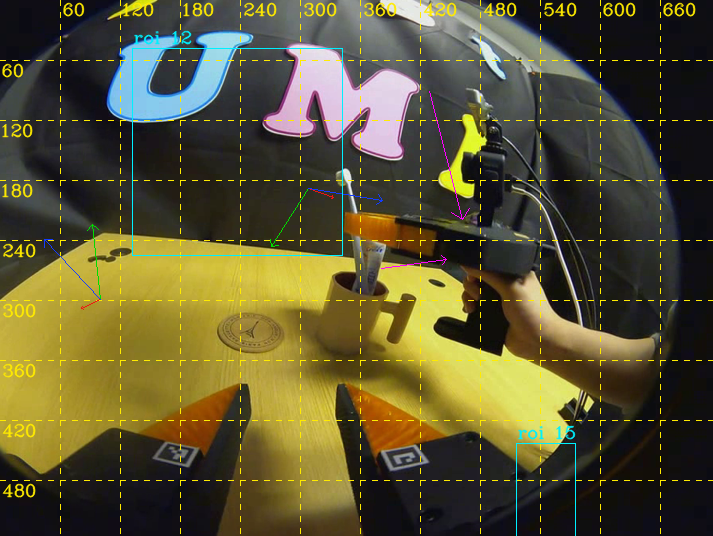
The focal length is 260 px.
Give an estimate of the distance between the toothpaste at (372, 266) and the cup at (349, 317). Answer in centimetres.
Straight line: 7.7 centimetres.

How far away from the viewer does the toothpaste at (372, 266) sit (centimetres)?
Approximately 32.0 centimetres.

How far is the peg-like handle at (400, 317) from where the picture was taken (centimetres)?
33.6 centimetres.

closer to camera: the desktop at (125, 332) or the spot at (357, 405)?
Going with the spot at (357, 405).

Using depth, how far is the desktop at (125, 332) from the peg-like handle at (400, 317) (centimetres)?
Just about 36.5 centimetres.

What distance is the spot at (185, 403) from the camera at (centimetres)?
About 16.6 centimetres from the camera.

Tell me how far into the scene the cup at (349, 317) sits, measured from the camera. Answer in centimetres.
31.1 centimetres.

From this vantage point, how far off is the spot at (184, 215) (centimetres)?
The depth is 51.0 centimetres.

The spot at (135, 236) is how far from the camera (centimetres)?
Somewhere near 47.3 centimetres.

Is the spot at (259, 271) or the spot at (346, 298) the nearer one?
The spot at (346, 298), it seems.

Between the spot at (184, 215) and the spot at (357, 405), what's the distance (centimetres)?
Somewhere around 62.1 centimetres.

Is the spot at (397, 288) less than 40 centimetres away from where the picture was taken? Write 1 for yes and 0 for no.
0

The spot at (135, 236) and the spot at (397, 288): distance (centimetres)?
I'd say 69.2 centimetres.

